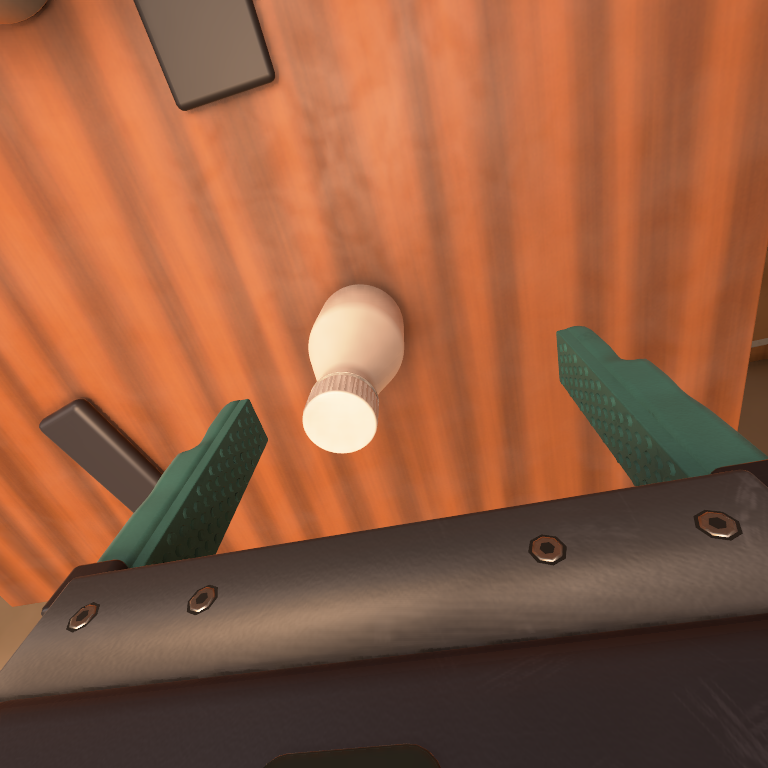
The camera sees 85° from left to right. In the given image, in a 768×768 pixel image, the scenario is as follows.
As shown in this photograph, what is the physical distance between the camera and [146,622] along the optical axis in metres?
0.062

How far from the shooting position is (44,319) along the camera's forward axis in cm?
30.7

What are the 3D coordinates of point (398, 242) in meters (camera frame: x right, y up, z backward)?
(0.010, 0.093, -0.274)

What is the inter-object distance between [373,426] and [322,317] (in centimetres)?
9.0

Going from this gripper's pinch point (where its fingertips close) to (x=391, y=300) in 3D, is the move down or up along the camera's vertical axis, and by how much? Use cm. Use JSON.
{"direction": "up", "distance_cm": 5.8}

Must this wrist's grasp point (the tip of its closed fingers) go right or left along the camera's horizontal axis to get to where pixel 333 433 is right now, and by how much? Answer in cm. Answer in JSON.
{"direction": "left", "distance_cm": 2.9}

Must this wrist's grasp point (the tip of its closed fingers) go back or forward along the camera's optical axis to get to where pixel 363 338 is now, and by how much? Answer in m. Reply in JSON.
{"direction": "forward", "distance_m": 0.073}

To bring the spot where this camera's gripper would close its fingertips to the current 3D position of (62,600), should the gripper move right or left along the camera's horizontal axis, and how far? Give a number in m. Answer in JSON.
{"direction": "left", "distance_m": 0.060}

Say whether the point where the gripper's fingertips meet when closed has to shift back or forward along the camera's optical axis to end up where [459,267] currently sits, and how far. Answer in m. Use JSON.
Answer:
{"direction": "forward", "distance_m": 0.128}

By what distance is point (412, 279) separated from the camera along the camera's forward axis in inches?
11.25

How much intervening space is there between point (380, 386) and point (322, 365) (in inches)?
1.29

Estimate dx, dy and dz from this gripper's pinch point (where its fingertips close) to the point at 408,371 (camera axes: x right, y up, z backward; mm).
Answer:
(13, 12, -166)

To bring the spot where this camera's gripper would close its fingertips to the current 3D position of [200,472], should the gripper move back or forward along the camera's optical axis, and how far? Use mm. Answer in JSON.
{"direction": "back", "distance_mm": 33}

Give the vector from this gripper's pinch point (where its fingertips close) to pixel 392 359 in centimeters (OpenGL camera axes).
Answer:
(-0.1, 1.6, -8.6)

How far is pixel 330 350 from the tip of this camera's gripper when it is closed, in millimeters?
79

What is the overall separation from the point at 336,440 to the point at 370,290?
121 mm

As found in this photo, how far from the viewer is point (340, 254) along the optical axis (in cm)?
27.9

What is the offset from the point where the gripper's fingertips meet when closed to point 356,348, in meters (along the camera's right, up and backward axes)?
(-0.020, 0.021, -0.066)

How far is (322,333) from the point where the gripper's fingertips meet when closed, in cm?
9.8

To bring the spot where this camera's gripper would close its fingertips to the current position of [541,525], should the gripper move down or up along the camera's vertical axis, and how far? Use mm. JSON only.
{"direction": "down", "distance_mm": 18}
